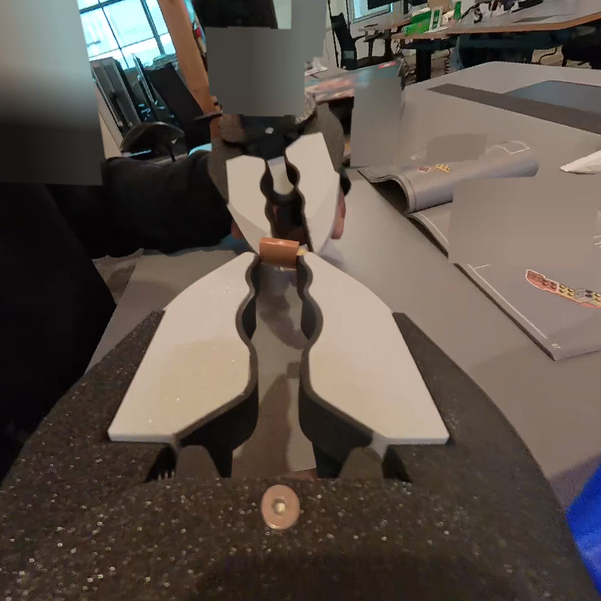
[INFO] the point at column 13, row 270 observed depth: 229 millimeters
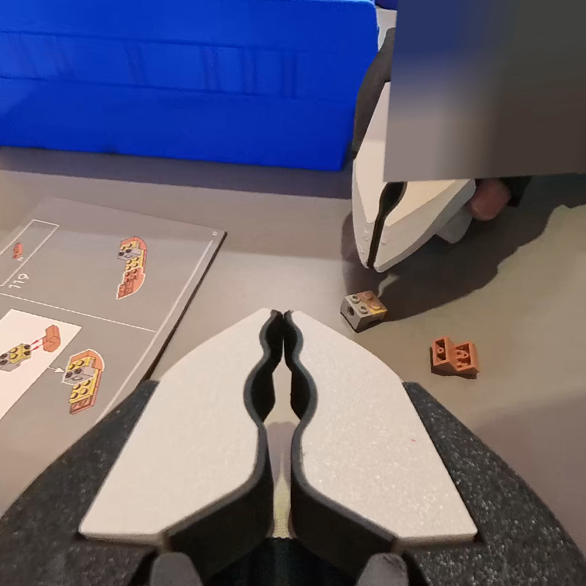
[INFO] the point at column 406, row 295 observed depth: 233 millimeters
